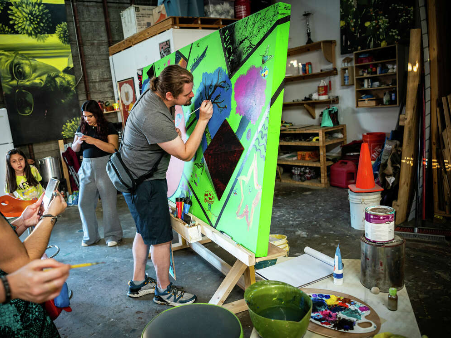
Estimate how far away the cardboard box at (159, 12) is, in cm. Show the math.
Edge pixels: (157, 6), (161, 21)
True span ≈ 26.4 cm
Apparent span = √((161 − 157)² + (21 − 6)²) = 16 px
Focal length ≈ 350 px
Distance from the camera = focal length × true span ÷ apparent span = 350 × 26.4 ÷ 16 = 577.5 cm
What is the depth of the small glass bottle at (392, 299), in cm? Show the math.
Edge pixels: (392, 287), (392, 310)
True span ≈ 8.8 cm
Apparent span = 310 − 287 = 23 px
Distance from the camera = focal length × true span ÷ apparent span = 350 × 8.8 ÷ 23 = 133.9 cm
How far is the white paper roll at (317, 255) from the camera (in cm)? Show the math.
Edge pixels: (304, 248), (334, 263)
True span ≈ 17.5 cm
Apparent span = √((334 − 304)² + (263 − 248)²) = 34 px
Distance from the camera = focal length × true span ÷ apparent span = 350 × 17.5 ÷ 34 = 180.1 cm
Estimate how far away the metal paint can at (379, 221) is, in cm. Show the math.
Edge pixels: (379, 205), (379, 242)
True span ≈ 15.7 cm
Apparent span = 242 − 205 = 37 px
Distance from the camera = focal length × true span ÷ apparent span = 350 × 15.7 ÷ 37 = 148.5 cm
